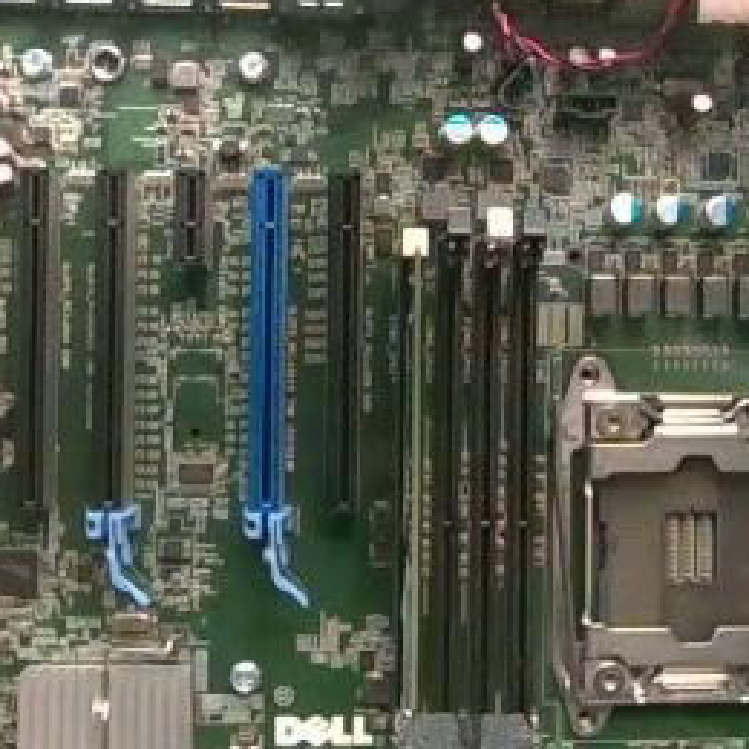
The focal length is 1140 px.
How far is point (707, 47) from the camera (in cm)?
31.9
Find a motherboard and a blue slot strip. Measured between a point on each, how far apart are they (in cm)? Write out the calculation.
Motherboard: pixel (332, 384), depth ≈ 30.5 cm
Blue slot strip: pixel (269, 517), depth ≈ 29.9 cm
Difference across the image ≈ 3.8 cm
Depth difference = 30.5 - 29.9 = 0.6 cm
Distance = √(difference across the image² + depth difference²) = √(3.8² + 0.6²) = 3.8 cm
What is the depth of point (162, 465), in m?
0.311
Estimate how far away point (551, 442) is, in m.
0.316
